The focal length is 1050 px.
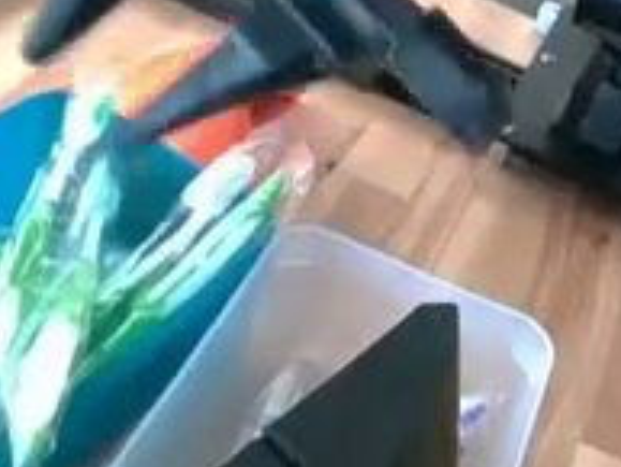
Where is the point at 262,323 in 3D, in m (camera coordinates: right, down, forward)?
(-0.018, 0.038, 0.451)

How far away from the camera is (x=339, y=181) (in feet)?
1.936

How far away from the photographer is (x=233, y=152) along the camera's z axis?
0.459m

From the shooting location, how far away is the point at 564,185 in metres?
0.636

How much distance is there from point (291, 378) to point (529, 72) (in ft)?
1.031

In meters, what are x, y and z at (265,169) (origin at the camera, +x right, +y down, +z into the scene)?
(-0.017, -0.028, 0.456)

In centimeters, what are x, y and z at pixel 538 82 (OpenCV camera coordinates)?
(15.0, -9.9, 66.6)

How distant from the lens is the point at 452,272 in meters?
0.552

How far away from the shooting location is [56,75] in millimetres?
608

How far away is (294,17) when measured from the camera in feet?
0.947

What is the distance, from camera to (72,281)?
0.419 meters

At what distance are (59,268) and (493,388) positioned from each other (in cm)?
18.4

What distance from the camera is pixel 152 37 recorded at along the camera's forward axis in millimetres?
660

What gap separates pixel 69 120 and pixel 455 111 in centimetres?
24.0

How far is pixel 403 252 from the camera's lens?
21.87 inches
